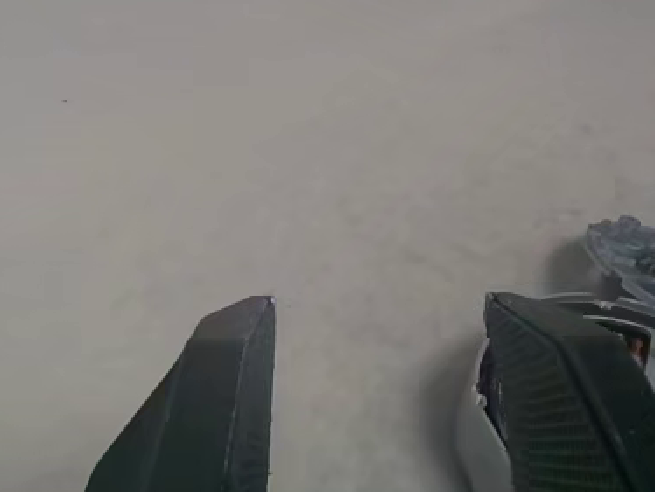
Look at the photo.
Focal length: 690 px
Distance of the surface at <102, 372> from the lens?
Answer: roughly 19.9 cm
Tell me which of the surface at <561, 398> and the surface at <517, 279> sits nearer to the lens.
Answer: the surface at <561, 398>
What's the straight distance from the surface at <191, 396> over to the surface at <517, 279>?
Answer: roughly 19.9 cm
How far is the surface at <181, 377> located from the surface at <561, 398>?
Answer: roughly 4.2 cm
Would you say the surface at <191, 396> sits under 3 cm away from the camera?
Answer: no
